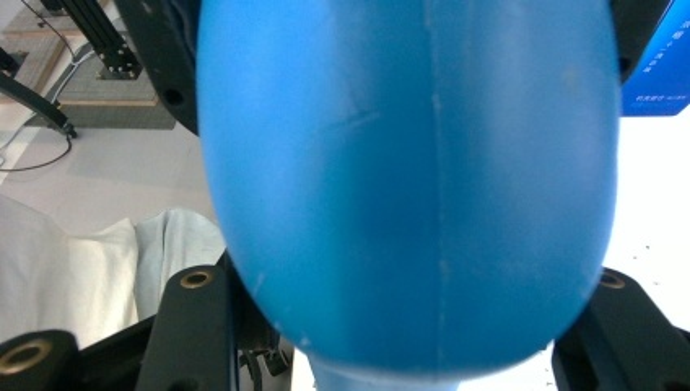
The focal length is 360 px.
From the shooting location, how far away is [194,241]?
464mm

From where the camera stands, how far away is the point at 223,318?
6.5 centimetres

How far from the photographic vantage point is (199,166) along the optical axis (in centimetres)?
122.4

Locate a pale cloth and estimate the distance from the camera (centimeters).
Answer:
(74, 261), 37.4 centimeters

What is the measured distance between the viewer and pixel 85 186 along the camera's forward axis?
121.0 centimetres

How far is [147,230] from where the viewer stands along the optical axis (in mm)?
474

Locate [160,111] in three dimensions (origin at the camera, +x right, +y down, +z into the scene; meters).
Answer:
(-0.715, -0.324, 1.369)

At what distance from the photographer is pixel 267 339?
0.084 m

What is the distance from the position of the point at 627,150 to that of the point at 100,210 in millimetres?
1358

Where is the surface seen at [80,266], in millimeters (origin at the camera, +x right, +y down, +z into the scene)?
(-281, 76, 374)

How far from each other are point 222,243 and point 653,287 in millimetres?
447

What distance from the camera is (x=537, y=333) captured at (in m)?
0.057

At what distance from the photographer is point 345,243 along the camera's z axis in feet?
0.169

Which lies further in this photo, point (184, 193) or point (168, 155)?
point (168, 155)

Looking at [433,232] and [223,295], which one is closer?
[433,232]

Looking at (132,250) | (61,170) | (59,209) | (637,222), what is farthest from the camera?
(61,170)

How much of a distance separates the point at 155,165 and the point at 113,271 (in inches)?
38.02

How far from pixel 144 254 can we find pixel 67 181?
42.45 inches
